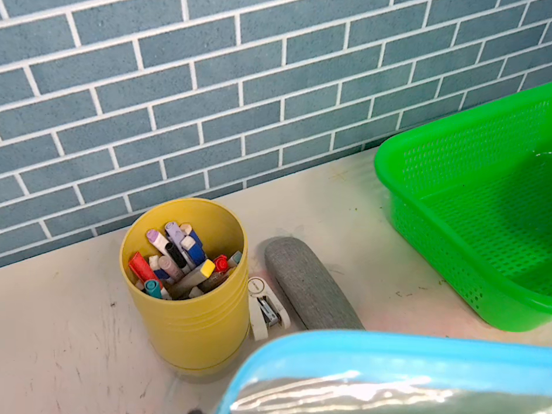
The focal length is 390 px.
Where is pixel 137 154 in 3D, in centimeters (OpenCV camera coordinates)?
(-19.2, -6.7, 51.3)

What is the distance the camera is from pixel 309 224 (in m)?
0.58

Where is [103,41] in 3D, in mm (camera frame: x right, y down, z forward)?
(-193, -172, 404)

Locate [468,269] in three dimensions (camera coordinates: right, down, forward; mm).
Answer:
(188, 59, 440)

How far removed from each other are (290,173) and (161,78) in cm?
27.7

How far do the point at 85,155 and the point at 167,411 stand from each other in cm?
30.2

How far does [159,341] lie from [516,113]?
56.2 centimetres

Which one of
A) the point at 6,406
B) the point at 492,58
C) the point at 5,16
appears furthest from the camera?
the point at 492,58

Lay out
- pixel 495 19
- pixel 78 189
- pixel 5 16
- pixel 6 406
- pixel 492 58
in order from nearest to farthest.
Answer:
pixel 5 16 → pixel 6 406 → pixel 78 189 → pixel 495 19 → pixel 492 58

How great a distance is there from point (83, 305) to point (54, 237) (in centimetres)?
11.7

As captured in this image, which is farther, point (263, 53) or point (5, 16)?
point (263, 53)

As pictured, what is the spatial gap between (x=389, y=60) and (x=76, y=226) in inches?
20.45

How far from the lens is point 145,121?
0.49 metres

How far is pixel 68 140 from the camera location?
45.2 centimetres

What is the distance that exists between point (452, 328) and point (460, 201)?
195 mm

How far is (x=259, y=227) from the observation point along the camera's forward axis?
57.8cm

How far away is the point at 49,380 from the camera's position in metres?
0.41

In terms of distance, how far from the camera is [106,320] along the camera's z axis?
18.41 inches

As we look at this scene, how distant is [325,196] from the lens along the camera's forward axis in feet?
2.04

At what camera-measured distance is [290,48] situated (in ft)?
1.73

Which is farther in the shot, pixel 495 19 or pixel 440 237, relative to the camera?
pixel 495 19

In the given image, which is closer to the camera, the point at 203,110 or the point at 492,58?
the point at 203,110

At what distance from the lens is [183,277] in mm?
376
